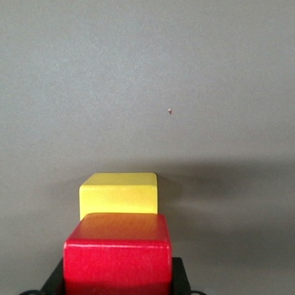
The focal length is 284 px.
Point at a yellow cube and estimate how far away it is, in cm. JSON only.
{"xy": [118, 194], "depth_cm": 16.7}
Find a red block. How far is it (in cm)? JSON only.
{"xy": [118, 272], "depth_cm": 12.6}
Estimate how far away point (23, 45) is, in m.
0.207
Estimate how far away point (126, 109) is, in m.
0.213
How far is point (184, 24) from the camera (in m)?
0.201
